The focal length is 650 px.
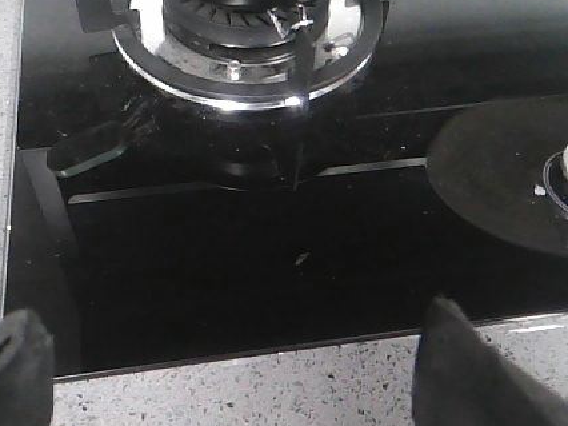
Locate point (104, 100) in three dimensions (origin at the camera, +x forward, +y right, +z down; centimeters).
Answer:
(39.2, -10.9, -6.8)

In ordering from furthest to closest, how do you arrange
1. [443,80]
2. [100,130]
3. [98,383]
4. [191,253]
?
[443,80] → [100,130] → [191,253] → [98,383]

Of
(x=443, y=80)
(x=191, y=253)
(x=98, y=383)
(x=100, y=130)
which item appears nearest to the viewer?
(x=98, y=383)

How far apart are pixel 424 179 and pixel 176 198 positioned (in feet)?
0.452

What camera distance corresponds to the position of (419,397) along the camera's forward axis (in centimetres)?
11.3

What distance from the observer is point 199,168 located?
364mm

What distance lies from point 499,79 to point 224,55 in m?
0.173

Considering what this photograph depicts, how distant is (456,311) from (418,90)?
32.4 cm

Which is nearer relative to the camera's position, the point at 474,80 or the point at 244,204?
the point at 244,204

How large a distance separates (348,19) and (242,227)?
7.09 inches

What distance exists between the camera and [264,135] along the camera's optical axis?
15.05 inches

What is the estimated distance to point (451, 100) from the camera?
0.408 meters

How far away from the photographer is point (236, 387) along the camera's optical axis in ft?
0.959

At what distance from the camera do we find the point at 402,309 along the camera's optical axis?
12.59 inches

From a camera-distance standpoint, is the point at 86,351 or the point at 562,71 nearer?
the point at 86,351

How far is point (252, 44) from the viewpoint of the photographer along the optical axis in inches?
15.38

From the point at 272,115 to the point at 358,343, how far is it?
15.0 cm

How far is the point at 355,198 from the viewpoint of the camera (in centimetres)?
35.9

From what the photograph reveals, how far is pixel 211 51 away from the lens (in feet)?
1.307

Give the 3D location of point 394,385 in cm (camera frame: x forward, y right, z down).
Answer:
(30.0, 5.0, 7.8)

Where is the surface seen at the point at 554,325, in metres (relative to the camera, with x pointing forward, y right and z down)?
(0.322, 0.129, 0.054)

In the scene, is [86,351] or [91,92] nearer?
[86,351]

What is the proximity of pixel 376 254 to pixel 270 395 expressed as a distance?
0.093 meters
